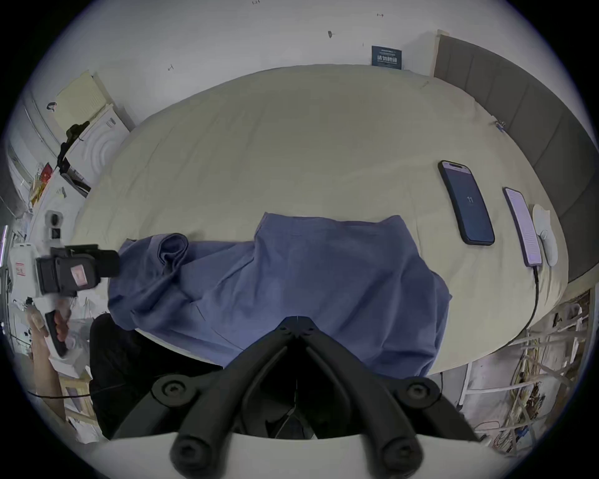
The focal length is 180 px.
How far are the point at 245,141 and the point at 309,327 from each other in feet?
1.13

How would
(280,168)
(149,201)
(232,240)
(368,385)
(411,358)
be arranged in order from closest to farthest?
(368,385) < (411,358) < (232,240) < (280,168) < (149,201)

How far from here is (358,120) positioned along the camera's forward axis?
0.28 meters

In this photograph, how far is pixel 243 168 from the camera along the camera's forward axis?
0.27 m

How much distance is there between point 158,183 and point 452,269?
55.2cm

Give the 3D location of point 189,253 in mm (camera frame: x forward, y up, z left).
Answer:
(208, -18, 146)

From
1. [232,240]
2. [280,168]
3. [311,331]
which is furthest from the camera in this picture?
[280,168]

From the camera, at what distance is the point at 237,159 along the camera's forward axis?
285 millimetres

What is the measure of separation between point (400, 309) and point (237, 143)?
1.244 ft

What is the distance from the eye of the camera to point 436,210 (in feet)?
0.64

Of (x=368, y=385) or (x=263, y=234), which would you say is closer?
(x=368, y=385)

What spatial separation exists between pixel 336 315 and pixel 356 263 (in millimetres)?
57

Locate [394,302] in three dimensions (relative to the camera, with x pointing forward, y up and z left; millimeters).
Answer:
(156, -63, -96)

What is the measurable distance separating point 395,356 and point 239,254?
206 millimetres

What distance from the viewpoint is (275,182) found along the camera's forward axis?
0.811ft

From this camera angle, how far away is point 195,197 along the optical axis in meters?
0.27

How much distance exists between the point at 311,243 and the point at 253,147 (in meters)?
0.23

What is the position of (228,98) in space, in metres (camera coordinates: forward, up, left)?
(0.459, 0.497, 0.248)

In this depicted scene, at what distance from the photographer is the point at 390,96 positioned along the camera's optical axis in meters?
0.33

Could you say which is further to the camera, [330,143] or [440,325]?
[330,143]

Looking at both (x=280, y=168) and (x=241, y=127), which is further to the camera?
(x=241, y=127)

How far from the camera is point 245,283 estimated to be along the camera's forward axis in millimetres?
183

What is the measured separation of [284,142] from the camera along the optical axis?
283mm
